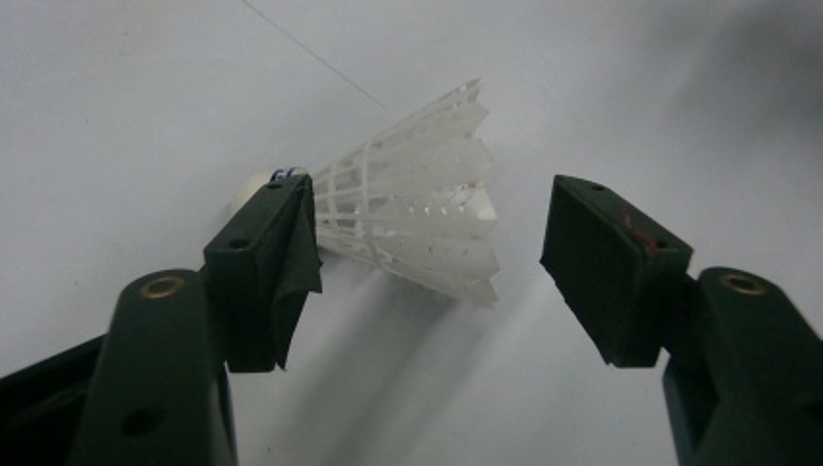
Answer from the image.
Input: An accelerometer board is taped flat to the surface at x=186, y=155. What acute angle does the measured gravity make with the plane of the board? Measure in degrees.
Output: 90°.
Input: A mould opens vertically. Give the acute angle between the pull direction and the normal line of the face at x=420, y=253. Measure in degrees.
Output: 53°.
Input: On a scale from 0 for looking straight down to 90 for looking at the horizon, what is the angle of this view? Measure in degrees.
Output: 17°.
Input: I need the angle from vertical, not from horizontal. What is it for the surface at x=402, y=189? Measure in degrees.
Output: 55°.
